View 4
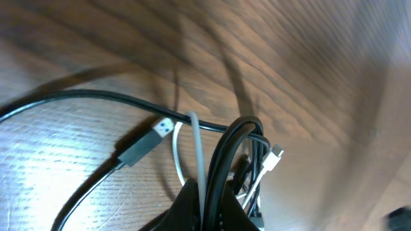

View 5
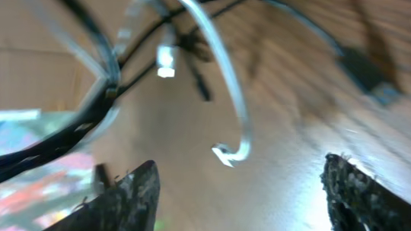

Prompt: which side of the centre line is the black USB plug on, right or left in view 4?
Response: Left.

